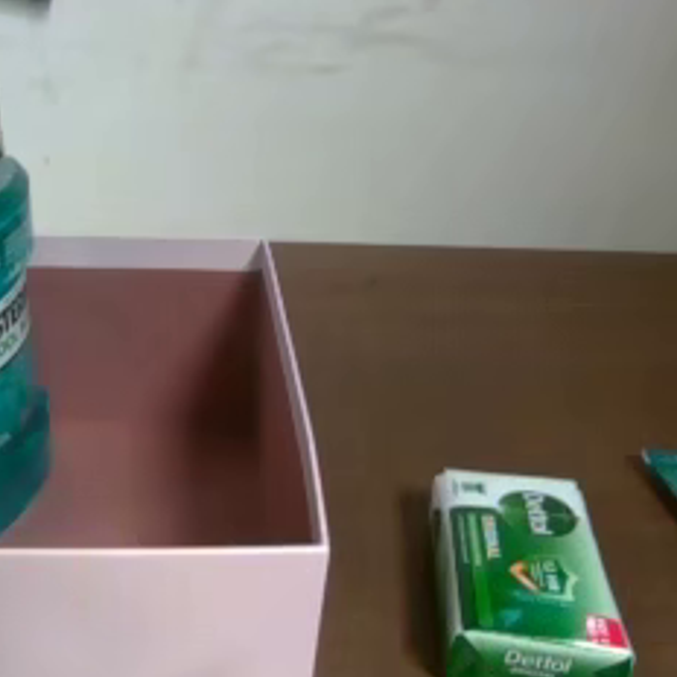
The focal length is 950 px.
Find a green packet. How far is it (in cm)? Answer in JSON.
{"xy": [526, 602], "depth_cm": 30.7}
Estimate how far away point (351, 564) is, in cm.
36.1
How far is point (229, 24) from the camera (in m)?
0.560
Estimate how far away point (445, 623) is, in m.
0.312
